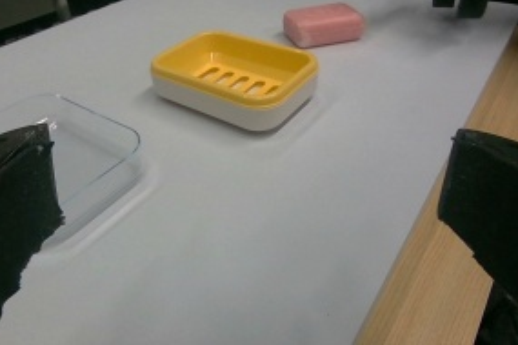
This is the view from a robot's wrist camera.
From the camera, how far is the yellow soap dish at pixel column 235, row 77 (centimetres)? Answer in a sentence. Seen from the camera, the yellow soap dish at pixel column 235, row 77 lies at a depth of 36.8 cm.
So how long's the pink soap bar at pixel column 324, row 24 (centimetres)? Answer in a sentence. The real-world length of the pink soap bar at pixel column 324, row 24 comes to approximately 8.6 cm.
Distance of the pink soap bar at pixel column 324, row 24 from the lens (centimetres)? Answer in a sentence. The pink soap bar at pixel column 324, row 24 appears at a camera distance of 41.6 cm.
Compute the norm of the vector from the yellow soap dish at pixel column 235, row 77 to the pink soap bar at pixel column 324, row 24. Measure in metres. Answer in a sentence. A straight line from the yellow soap dish at pixel column 235, row 77 to the pink soap bar at pixel column 324, row 24 would be 0.125 m long.
